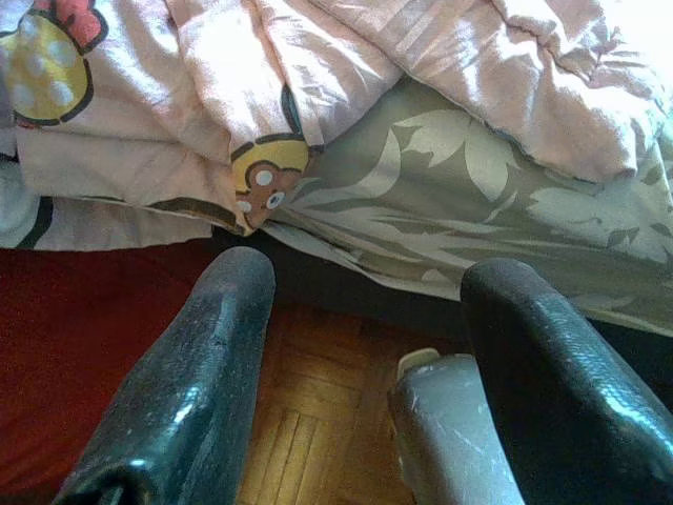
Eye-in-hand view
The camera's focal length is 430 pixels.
Judging by eye, the point at (28,326) is 37 centimetres from the camera.
Between the point at (45,465) and the point at (543,119), the one that comes first in depth is the point at (543,119).
Between the point at (188,345) and the point at (139,195), the one closer to the camera is the point at (188,345).
The point at (603,255) lies at roughly 29 centimetres from the camera.
The distance from the camera to the point at (213,81) comes out to 22 centimetres.
The distance from the point at (28,326) to the point at (213,81) is 30 centimetres.
